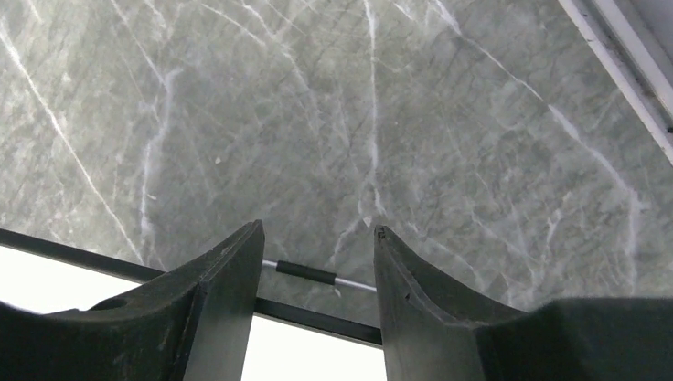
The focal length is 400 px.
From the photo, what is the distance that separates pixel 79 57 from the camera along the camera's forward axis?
324 millimetres

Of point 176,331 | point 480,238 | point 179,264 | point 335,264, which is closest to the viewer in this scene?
point 176,331

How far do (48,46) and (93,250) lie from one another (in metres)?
0.191

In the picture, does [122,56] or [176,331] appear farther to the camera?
[122,56]

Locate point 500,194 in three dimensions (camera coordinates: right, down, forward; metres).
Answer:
(0.123, 0.003, 0.297)

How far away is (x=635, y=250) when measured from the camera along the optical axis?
0.293 metres

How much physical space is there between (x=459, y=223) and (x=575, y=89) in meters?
0.123

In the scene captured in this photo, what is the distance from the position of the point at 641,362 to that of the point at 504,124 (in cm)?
27.4

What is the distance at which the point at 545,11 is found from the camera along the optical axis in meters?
0.255

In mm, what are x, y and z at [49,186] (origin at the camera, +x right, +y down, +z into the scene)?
(-274, -4, 372)

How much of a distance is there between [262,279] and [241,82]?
0.173 meters

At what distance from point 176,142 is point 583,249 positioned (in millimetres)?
334

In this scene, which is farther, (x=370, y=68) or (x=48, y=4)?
(x=48, y=4)

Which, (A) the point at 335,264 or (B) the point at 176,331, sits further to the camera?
(A) the point at 335,264

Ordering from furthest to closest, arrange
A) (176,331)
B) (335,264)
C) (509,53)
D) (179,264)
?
(179,264) > (335,264) > (509,53) > (176,331)

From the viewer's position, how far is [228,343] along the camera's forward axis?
10.3cm

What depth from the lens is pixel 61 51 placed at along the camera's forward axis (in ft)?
1.066

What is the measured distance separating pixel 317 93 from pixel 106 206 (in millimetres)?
230

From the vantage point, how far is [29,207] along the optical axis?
38.4 centimetres

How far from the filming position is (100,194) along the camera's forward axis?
36.3 centimetres

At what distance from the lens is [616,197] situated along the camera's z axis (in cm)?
28.4

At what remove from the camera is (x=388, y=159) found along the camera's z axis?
0.304 meters

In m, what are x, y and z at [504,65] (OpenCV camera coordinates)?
(0.115, -0.086, 0.269)
